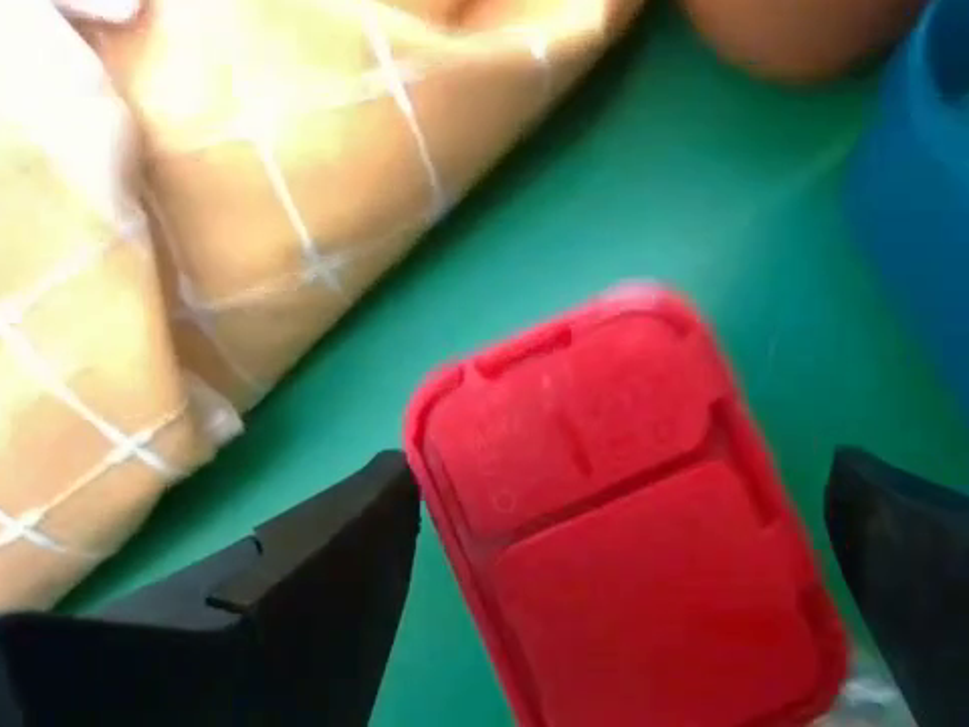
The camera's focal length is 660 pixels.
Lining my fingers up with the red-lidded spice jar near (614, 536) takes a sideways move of 0.3 cm left.
